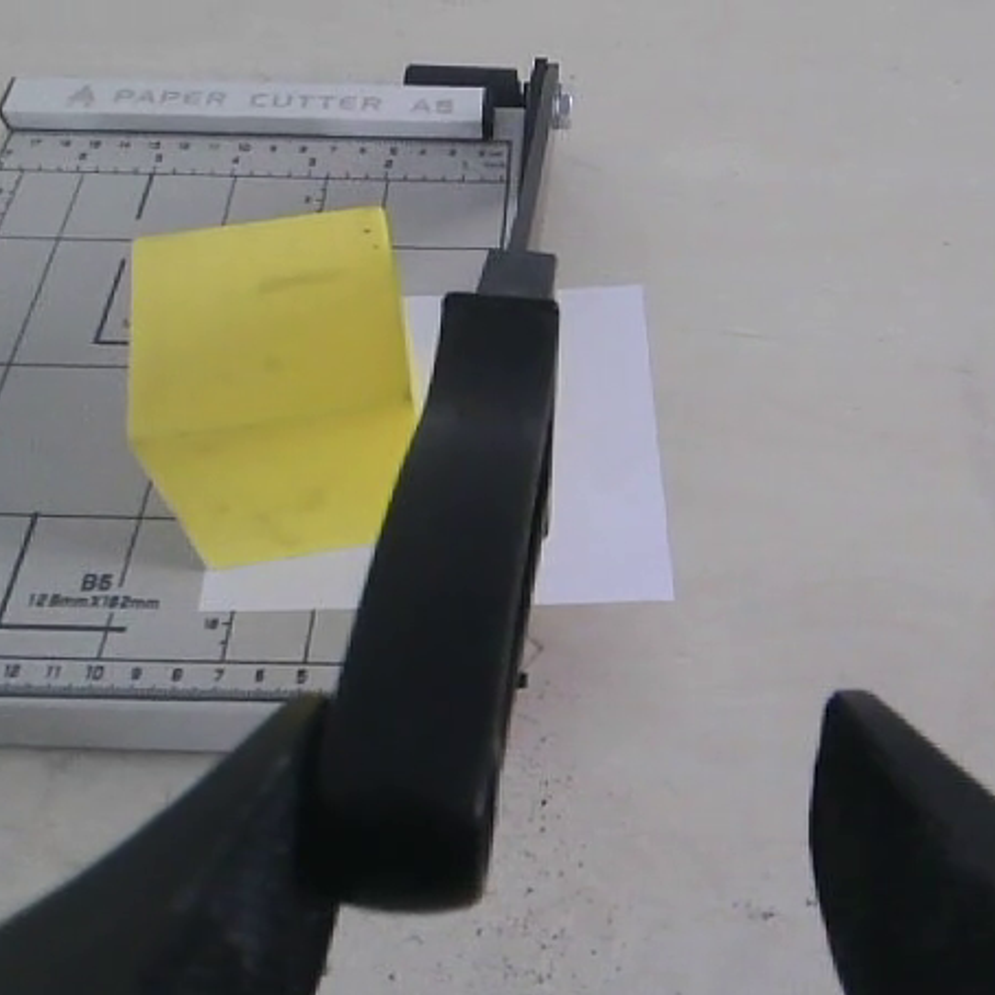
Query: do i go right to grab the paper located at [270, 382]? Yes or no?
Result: no
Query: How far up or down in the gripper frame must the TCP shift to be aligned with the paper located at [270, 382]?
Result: A correction of 0.9 cm up.
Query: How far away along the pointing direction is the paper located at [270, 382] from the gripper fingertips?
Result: Something like 13.0 cm.
